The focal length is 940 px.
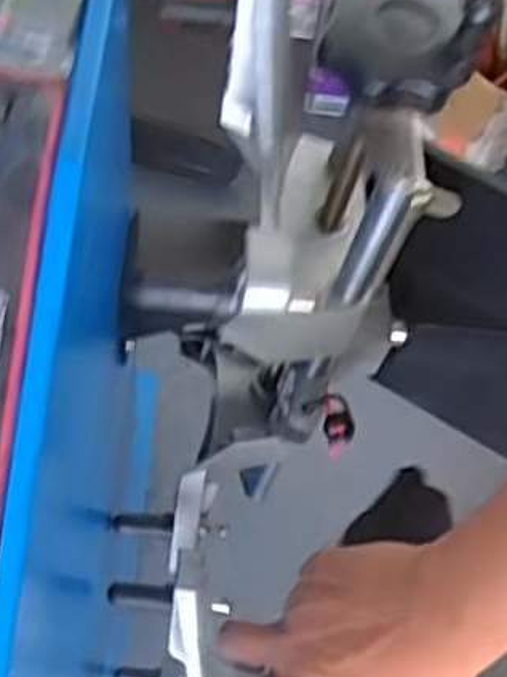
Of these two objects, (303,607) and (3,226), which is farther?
(303,607)

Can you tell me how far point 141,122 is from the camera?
4.889 feet

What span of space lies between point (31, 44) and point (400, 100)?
16.3cm

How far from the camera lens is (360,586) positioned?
0.468m

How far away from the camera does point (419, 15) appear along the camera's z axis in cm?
43.6

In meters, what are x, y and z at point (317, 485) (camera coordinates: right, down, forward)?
(0.075, 0.178, 1.136)

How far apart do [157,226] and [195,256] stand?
0.113 feet

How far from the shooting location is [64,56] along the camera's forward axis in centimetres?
40.5

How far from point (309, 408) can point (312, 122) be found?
6.82 inches

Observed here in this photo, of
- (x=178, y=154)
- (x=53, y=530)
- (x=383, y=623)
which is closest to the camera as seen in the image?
(x=383, y=623)

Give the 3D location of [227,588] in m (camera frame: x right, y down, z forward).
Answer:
(-0.033, 0.308, 1.147)

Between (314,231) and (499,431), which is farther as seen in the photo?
(499,431)

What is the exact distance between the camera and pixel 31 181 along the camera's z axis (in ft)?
1.285

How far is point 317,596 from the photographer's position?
0.481 m

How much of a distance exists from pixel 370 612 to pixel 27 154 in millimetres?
268

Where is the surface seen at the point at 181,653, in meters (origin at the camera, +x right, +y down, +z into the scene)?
(-0.053, 0.232, 0.680)

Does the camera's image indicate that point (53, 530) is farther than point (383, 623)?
Yes

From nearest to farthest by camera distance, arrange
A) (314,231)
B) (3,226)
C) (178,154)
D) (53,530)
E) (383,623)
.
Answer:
(3,226), (383,623), (314,231), (53,530), (178,154)

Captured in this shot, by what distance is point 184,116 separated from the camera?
4.904ft

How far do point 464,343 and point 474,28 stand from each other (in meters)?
0.282

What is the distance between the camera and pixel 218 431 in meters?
0.753

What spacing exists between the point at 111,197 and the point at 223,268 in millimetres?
91

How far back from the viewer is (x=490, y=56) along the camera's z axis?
1.453 meters
